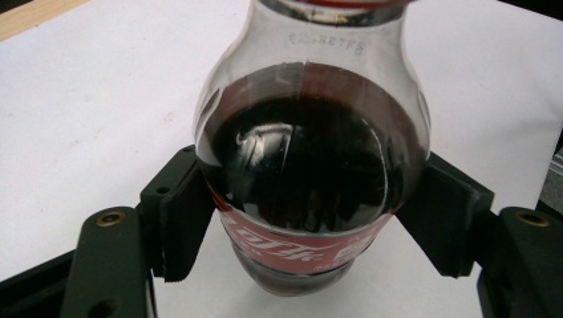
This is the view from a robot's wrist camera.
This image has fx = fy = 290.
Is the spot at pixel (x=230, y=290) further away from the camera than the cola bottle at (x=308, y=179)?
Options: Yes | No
Yes

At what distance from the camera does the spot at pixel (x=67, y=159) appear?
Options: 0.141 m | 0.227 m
0.227 m

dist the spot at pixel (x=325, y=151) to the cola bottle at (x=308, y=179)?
0.008 m

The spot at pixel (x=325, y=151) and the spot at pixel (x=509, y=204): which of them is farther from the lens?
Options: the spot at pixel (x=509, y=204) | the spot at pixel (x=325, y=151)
the spot at pixel (x=509, y=204)

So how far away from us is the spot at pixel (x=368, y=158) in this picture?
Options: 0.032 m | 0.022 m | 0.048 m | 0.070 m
0.070 m

